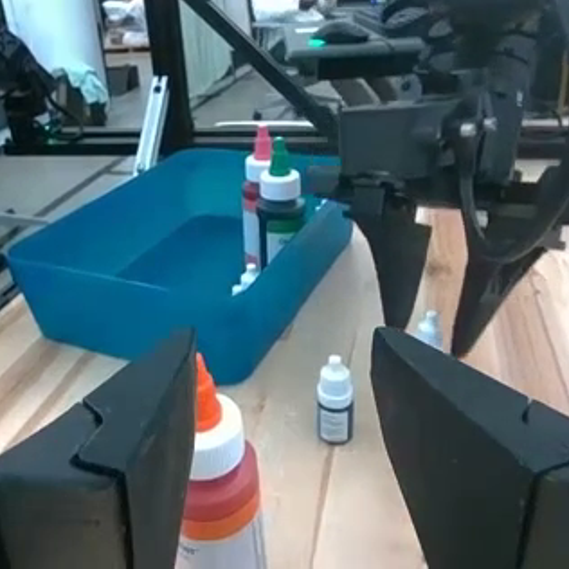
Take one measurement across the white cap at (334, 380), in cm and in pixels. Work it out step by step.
Actual size ≈ 2.6 cm
Opposite edges: (334, 355), (334, 407)
Size in pixels = 407 - 355 = 52 px
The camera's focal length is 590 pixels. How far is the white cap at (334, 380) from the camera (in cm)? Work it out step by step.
Distance from the camera = focal length * actual size / size in pixels = 590 * 2.6 / 52 = 29.5 cm
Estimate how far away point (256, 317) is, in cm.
35.0
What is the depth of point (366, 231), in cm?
34.0
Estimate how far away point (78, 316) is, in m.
0.386
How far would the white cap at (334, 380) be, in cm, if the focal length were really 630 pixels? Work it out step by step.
Distance from the camera = focal length * actual size / size in pixels = 630 * 2.6 / 52 = 31.5 cm
